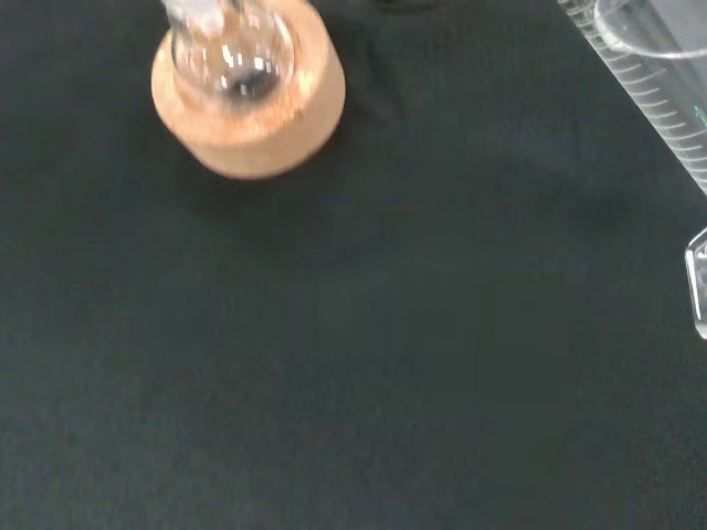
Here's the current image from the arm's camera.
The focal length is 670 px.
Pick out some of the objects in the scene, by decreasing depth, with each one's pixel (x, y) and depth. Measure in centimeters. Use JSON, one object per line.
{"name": "cork ring stand", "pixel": [281, 135], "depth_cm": 27.4}
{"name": "clear plastic object", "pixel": [234, 55], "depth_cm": 26.2}

